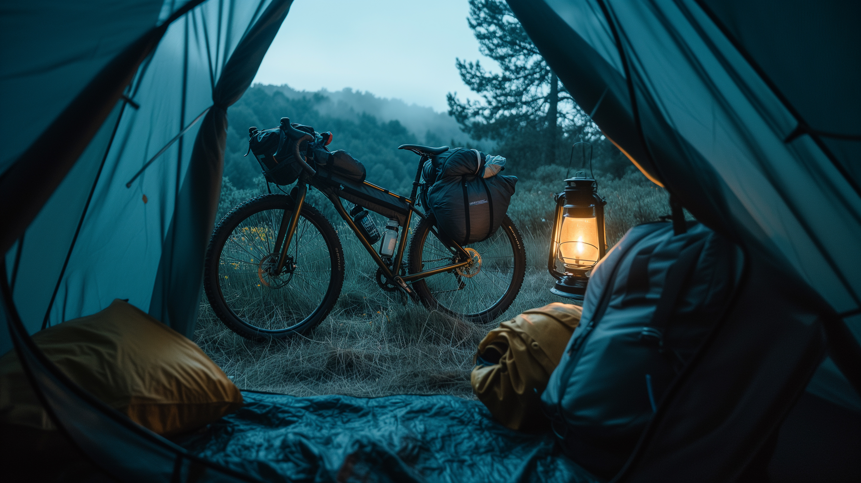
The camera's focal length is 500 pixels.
Tell me how far into the scene the olive stuff sack at pixel x=522, y=364 sits, measured from the camera. Use metres. Roughly is fine.
Answer:
Approximately 1.12 meters.
